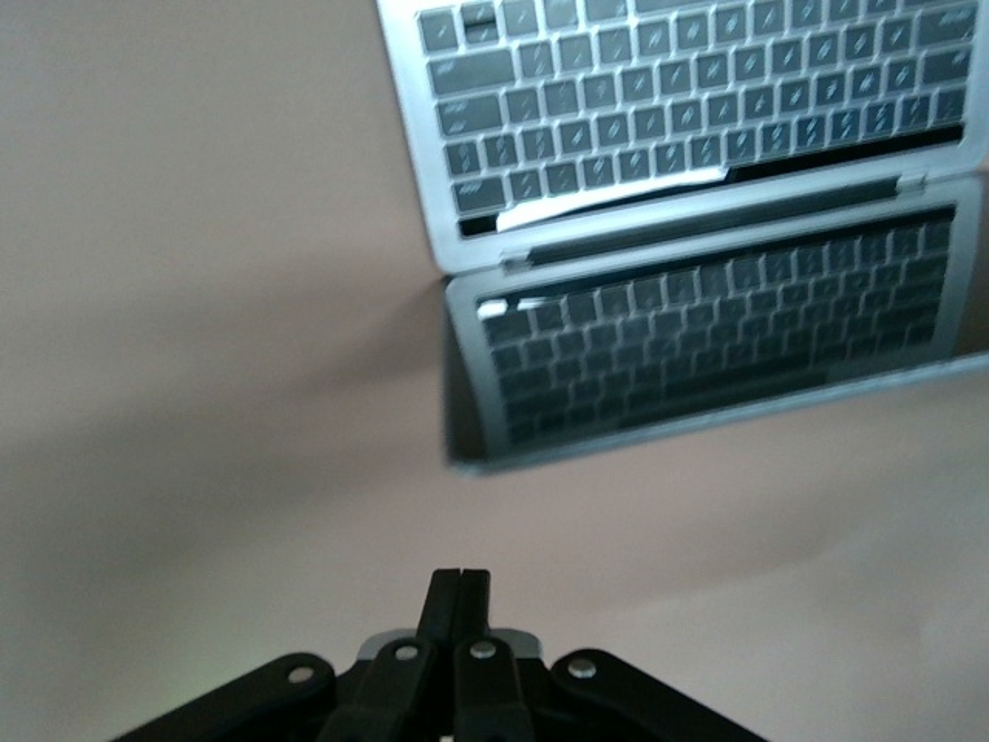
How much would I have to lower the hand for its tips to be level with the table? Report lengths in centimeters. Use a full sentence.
The tool tip's height over the table is 19.2 centimeters.

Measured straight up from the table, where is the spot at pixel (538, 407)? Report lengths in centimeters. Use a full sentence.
Relative to the table, the height of the spot at pixel (538, 407) is 2.1 centimeters.

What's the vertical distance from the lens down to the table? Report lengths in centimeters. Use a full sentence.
The camera is 31.9 centimeters above the table.

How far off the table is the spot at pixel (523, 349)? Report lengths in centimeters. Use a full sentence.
The spot at pixel (523, 349) is 1.5 centimeters above the table.

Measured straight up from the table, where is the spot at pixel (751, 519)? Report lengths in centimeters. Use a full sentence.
Relative to the table, the height of the spot at pixel (751, 519) is 0.0 centimeters.

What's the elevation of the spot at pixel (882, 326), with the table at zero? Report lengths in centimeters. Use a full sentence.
Relative to the table, the height of the spot at pixel (882, 326) is 1.6 centimeters.

